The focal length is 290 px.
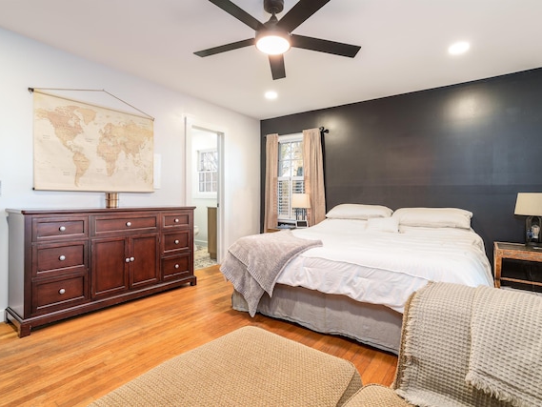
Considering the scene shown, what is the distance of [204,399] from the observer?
0.84m

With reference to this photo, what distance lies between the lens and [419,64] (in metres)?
3.07

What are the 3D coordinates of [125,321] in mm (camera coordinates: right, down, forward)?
(-1285, 1040, 2515)

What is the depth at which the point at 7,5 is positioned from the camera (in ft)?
7.04

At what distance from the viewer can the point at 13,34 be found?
2.51m

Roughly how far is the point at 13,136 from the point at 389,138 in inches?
168

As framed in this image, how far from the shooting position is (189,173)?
3.95m

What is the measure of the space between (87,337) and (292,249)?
175 centimetres

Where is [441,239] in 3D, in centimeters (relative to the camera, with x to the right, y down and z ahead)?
(164, 35, 275)

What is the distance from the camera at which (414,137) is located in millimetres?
3877

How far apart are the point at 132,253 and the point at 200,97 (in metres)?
2.40

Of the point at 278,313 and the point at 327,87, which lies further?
the point at 327,87

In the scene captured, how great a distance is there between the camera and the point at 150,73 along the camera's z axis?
10.9 ft

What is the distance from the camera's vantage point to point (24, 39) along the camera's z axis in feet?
8.43

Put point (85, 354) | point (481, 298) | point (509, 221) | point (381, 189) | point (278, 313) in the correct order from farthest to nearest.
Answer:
point (381, 189) → point (509, 221) → point (278, 313) → point (85, 354) → point (481, 298)

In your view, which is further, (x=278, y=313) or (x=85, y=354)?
(x=278, y=313)

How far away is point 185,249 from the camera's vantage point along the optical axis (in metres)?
3.45

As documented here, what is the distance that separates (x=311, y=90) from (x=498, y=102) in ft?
7.24

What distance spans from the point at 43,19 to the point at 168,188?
6.53ft

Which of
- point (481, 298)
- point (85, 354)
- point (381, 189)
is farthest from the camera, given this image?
point (381, 189)

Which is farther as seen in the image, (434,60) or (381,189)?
(381,189)

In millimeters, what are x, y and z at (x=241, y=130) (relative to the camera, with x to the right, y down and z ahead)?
(-515, -1273, 4954)

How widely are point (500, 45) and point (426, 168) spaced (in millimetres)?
1523
